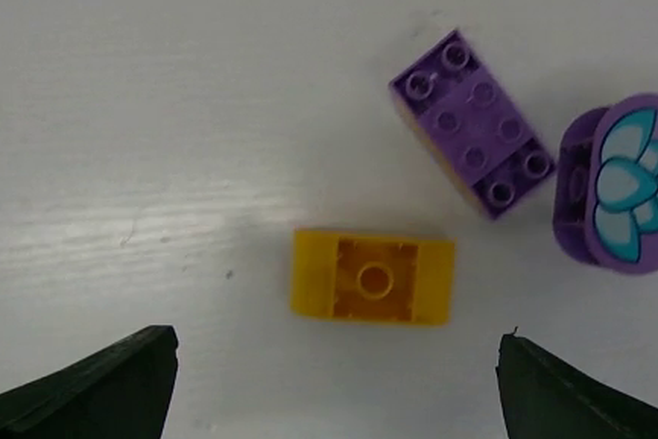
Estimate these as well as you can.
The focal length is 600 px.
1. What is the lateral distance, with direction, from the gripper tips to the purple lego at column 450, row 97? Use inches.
Best guess: 1.5 in to the right.
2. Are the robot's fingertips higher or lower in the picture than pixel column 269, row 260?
The robot's fingertips are lower in the picture.
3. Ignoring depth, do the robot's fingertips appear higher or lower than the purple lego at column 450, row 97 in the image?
In the image, the robot's fingertips appear lower than the purple lego at column 450, row 97.
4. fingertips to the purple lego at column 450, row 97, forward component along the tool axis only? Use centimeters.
Around 10.1 cm to go.
